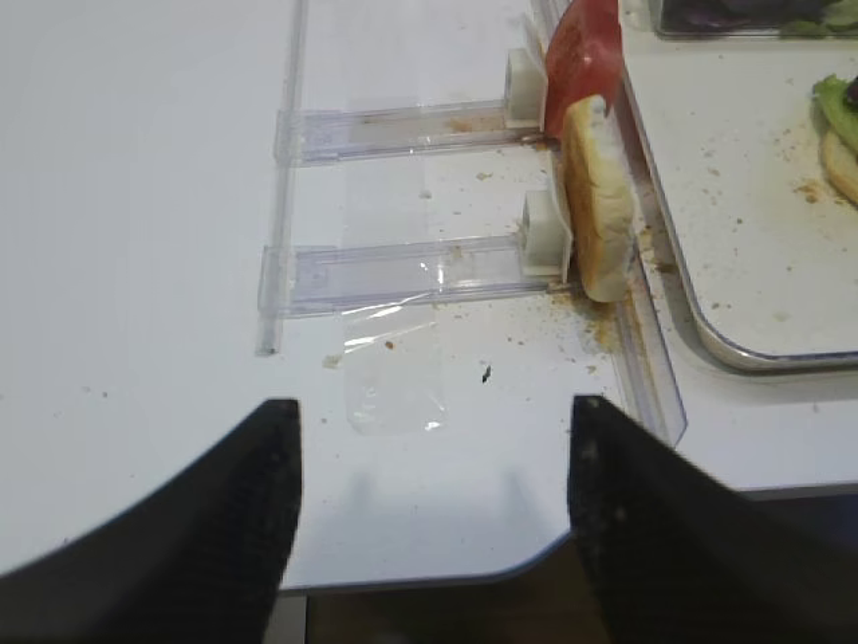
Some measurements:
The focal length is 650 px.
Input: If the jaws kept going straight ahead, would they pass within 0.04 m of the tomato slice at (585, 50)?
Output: nope
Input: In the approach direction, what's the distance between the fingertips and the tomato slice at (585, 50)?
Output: 24.2 cm along the approach axis.
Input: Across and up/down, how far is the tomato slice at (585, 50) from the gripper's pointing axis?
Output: It's 7.7 cm right and 6.2 cm up.
